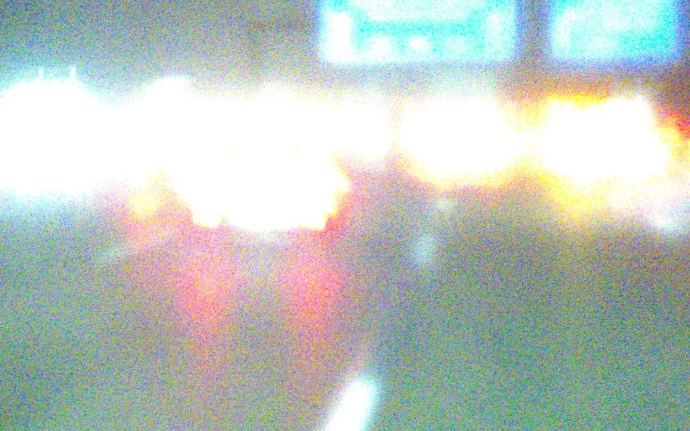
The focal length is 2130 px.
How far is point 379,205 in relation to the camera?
24.4 m

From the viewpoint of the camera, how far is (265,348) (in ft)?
47.1

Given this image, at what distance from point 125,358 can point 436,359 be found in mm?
2028

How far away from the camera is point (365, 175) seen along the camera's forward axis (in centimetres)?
2437

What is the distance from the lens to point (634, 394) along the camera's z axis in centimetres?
1192

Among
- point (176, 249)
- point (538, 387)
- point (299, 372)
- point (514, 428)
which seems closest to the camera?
point (514, 428)

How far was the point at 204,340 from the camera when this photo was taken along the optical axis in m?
15.0

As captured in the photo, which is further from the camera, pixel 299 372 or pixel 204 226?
pixel 204 226

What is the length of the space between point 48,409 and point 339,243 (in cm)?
1347

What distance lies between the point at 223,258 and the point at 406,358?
417 inches

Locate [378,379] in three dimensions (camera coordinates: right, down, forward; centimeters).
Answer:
(19, 94, 1235)

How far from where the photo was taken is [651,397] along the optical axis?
466 inches

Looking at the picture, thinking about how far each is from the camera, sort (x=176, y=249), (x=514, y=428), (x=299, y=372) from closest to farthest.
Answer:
(x=514, y=428), (x=299, y=372), (x=176, y=249)

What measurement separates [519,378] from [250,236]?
1189 cm

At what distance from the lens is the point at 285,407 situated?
11.6 metres

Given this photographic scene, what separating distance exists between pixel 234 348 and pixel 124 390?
8.99 feet

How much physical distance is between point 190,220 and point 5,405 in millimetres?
13005

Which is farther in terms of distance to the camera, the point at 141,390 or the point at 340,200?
the point at 340,200

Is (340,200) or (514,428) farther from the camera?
(340,200)

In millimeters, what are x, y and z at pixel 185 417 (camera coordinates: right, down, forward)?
(-822, 1037, 11074)

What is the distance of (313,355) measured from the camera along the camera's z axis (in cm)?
1414

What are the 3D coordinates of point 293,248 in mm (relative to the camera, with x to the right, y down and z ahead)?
(-586, 372, 24344)

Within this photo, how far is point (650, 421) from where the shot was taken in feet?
36.3
